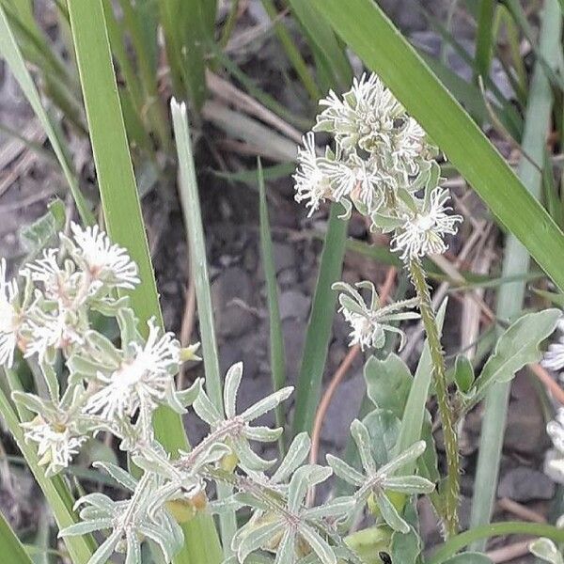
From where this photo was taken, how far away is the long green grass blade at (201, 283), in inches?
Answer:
It's roughly 12.8 inches from the lens.
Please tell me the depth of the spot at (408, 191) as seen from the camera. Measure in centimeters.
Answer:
28.4 centimeters or so.
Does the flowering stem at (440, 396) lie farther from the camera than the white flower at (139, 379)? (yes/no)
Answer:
Yes.
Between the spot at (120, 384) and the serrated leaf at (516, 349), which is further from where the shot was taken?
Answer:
the serrated leaf at (516, 349)
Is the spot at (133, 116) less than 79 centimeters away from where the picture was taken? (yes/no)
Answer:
Yes.
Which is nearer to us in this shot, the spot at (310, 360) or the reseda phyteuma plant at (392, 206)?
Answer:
It looks like the reseda phyteuma plant at (392, 206) is nearer.
